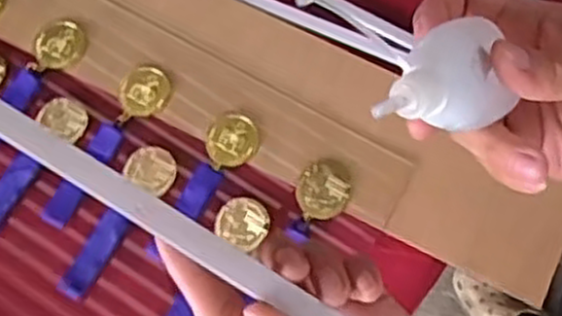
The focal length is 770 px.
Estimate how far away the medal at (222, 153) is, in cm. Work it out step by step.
Endpoints: (252, 118), (176, 206)
Real size: about 10.8 cm
Apparent size = sqrt((252 - 176)^2 + (206 - 118)^2) = 116 px
Distance from the camera = focal length * real size / apparent size = 770 * 10.8 / 116 = 71.7 cm
